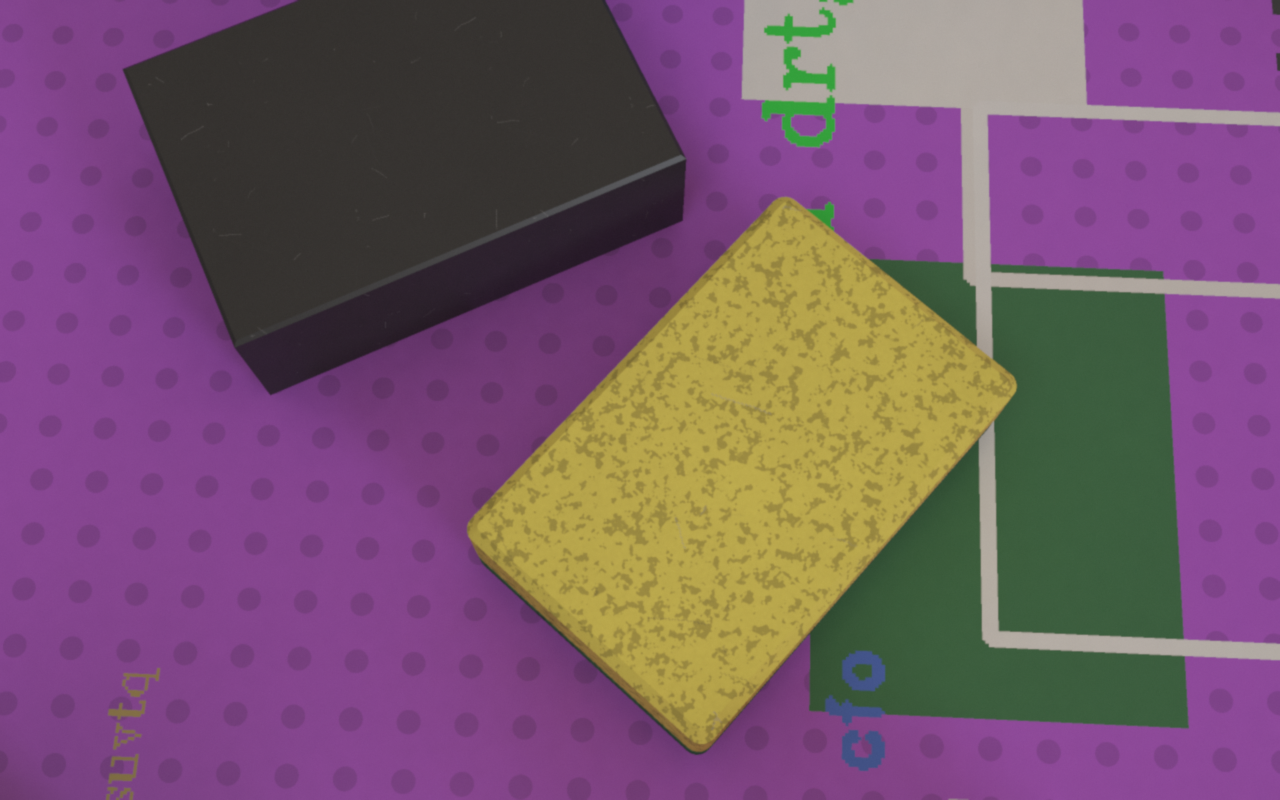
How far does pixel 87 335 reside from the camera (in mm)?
312

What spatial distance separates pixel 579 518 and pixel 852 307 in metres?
0.063

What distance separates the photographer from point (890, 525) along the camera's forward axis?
275 millimetres

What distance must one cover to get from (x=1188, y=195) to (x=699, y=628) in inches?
5.47

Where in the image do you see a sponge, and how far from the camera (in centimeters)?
(739, 471), 27.7 centimeters

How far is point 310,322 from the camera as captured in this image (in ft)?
0.934

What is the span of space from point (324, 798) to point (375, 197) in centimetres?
10.9

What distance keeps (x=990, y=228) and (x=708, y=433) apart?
0.081m

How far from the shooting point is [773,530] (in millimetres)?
274

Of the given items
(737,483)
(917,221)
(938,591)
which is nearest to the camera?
(737,483)

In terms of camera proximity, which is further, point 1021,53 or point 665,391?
point 1021,53

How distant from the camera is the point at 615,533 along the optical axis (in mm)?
274

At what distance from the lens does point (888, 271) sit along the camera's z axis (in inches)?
12.44

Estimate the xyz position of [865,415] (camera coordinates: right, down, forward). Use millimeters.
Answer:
(40, 3, 280)

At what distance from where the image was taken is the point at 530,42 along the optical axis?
297mm

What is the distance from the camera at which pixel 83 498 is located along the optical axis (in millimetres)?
303

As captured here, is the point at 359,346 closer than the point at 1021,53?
Yes

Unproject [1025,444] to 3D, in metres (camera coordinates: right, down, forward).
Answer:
(0.074, 0.009, 0.305)
